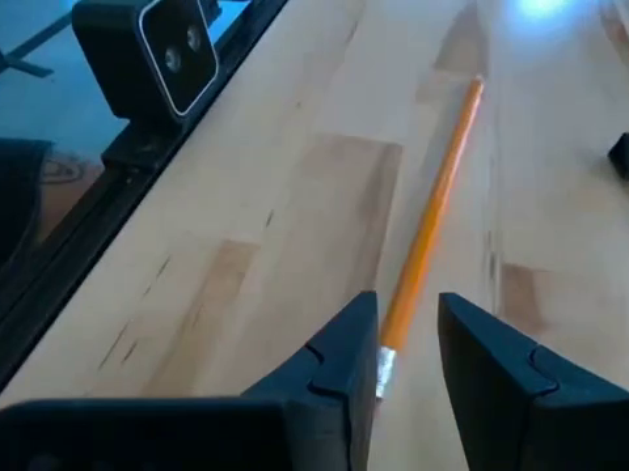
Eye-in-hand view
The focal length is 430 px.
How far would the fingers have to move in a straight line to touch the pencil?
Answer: around 3.5 centimeters
